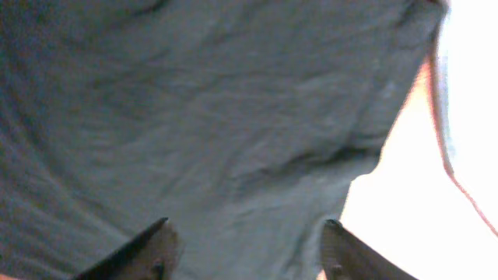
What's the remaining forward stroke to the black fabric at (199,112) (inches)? 5.9
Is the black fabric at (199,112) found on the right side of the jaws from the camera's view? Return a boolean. False
